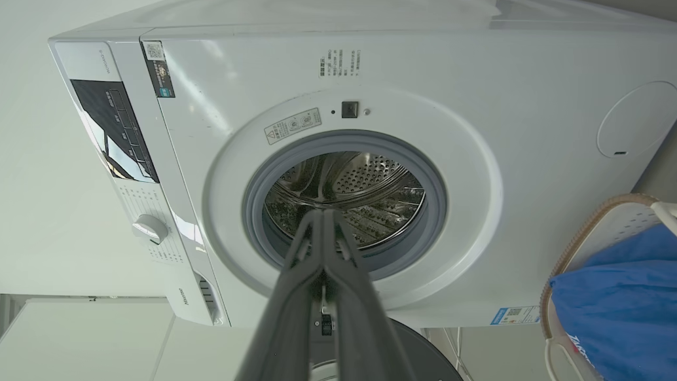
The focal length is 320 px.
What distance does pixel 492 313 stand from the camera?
71.0cm

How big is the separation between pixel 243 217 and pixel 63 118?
0.875 metres

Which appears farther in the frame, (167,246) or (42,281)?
(42,281)

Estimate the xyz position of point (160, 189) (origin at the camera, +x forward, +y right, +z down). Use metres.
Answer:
(0.477, -0.271, -0.002)

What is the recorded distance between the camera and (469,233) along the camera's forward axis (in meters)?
0.579

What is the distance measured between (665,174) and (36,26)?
4.625 ft

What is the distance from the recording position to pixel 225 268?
1.903 ft

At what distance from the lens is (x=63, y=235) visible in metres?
1.245

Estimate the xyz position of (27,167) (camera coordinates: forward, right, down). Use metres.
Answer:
(1.054, -1.092, -0.081)

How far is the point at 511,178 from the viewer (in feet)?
1.622

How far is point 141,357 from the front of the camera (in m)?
1.223

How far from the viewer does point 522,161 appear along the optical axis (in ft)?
1.565

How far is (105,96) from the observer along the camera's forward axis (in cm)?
39.3

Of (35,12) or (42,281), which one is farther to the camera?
(42,281)

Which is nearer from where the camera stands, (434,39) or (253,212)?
(434,39)

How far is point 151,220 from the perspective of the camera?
513 millimetres

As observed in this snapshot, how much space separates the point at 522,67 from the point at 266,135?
0.329 metres

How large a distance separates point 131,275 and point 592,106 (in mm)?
1666

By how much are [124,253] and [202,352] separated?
0.536 metres

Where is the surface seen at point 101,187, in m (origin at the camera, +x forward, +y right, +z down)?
(1.114, -0.855, -0.012)

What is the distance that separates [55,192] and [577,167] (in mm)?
1532

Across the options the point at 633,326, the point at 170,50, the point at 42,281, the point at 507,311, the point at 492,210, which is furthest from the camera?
the point at 42,281

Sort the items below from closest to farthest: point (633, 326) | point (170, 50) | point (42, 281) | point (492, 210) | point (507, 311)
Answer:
point (170, 50), point (633, 326), point (492, 210), point (507, 311), point (42, 281)
